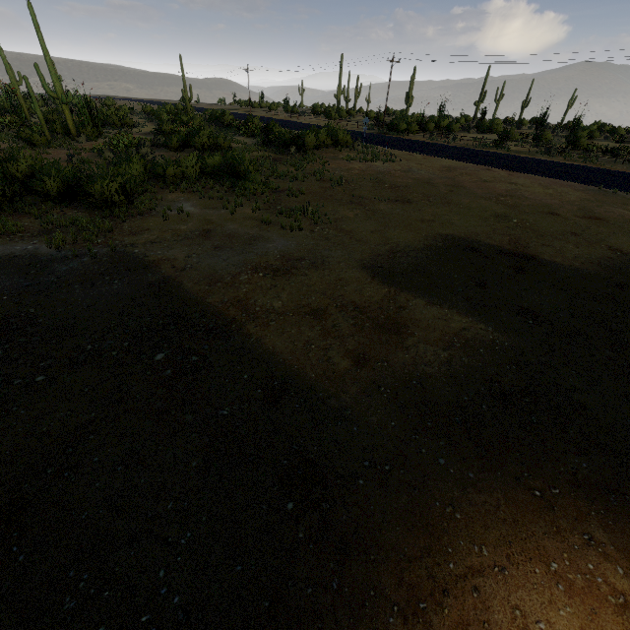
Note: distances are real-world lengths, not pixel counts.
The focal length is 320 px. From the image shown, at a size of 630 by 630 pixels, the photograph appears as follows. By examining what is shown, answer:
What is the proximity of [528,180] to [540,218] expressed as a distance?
26.4 feet

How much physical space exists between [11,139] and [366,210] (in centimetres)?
3612

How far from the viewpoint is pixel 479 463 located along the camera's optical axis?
4.71 meters

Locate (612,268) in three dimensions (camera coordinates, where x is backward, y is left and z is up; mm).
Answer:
(-10383, -9815, 1541)

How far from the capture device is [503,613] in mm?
3227

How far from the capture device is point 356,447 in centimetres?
480

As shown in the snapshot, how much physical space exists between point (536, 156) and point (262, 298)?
113 ft

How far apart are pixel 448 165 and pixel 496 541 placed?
26.0 m

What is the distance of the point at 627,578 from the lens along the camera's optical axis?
3.50 m

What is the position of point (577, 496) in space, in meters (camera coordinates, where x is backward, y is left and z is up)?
(-4.29, -3.57, -2.47)

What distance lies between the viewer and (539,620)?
318 centimetres

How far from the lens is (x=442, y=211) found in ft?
49.8

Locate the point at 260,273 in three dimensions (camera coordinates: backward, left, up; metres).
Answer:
(-9.47, 1.64, 1.26)

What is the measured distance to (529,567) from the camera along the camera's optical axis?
11.7 ft

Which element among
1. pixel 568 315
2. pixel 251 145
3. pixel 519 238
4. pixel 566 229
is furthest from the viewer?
pixel 251 145

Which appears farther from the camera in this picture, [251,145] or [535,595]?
[251,145]

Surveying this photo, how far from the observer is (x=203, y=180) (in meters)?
18.8

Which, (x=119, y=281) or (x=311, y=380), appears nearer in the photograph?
(x=311, y=380)

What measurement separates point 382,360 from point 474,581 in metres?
3.67

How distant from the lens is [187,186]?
1784cm

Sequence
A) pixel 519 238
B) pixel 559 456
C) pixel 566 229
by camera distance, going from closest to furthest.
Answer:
pixel 559 456 → pixel 519 238 → pixel 566 229

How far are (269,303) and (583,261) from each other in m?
10.8

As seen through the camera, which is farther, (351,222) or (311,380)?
(351,222)
